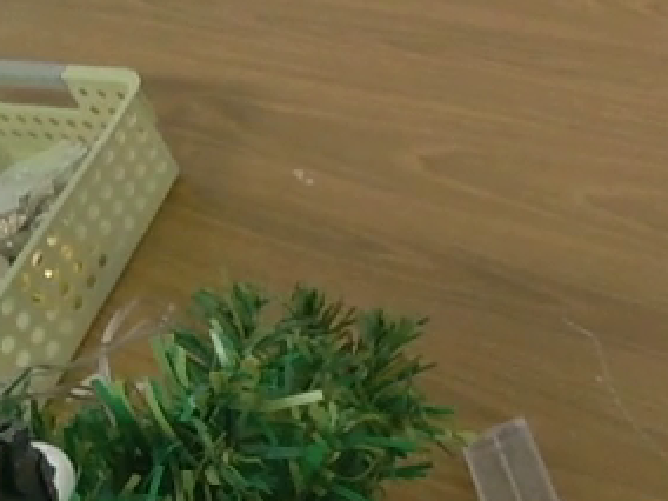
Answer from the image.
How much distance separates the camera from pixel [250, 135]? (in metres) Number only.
0.640
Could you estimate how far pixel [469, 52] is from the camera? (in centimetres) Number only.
62.0
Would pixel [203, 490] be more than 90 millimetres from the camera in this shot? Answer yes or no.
yes
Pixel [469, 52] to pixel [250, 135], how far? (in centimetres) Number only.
16.1
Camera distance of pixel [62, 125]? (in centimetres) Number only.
65.0
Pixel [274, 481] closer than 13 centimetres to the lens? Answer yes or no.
no
